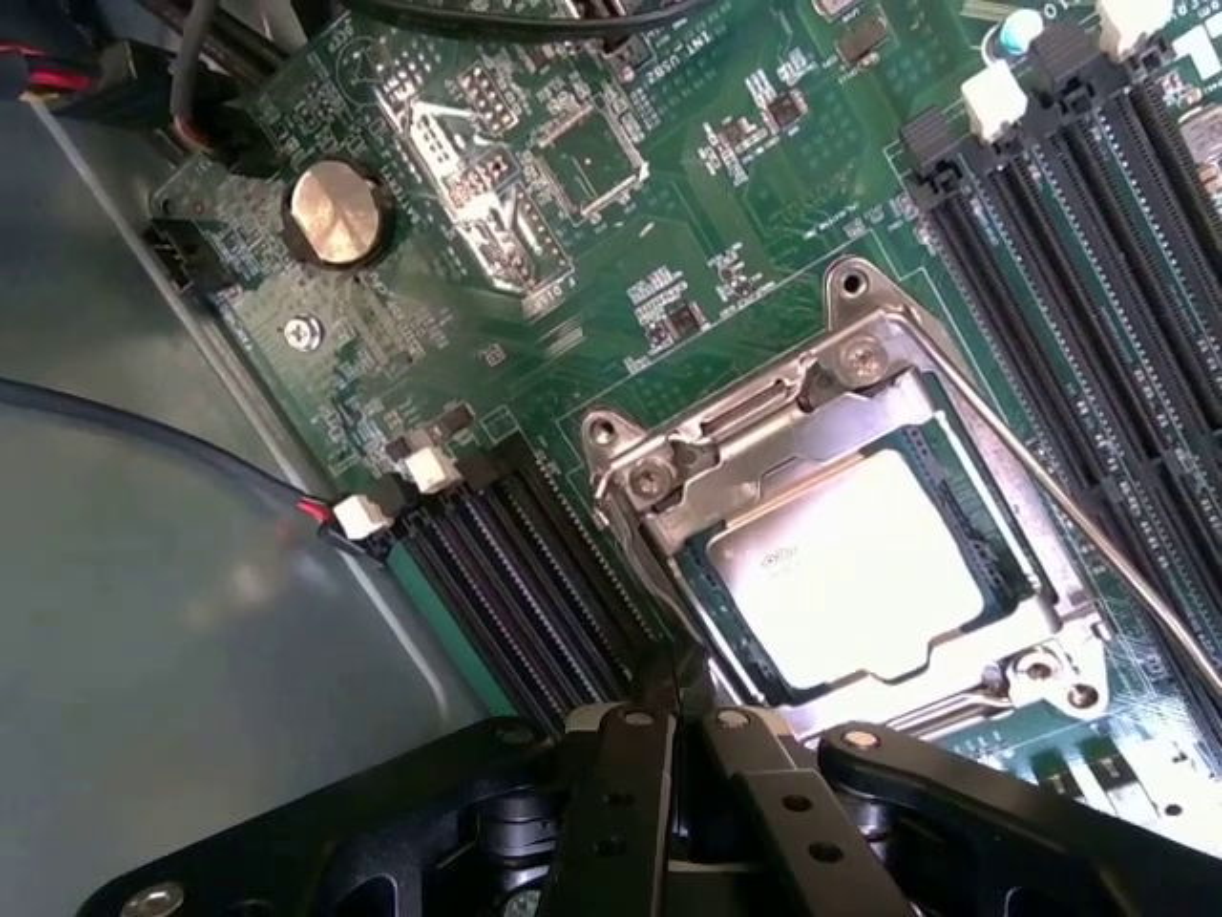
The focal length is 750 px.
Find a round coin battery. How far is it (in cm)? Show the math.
Position in the image: (337, 209)
Endpoints: (313, 164), (366, 257)
Span in pixels = √((366 - 313)² + (257 - 164)²) = 107 px
Actual span ≈ 2.1 cm
Depth = focal length · actual span / span in pixels = 750 · 2.1 / 107 = 14.7 cm
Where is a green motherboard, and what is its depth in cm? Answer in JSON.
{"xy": [632, 249], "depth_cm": 14.6}
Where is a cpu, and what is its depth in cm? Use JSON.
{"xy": [850, 572], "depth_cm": 14.6}
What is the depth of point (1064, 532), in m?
0.141
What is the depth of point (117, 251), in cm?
15.7
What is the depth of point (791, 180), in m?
0.137
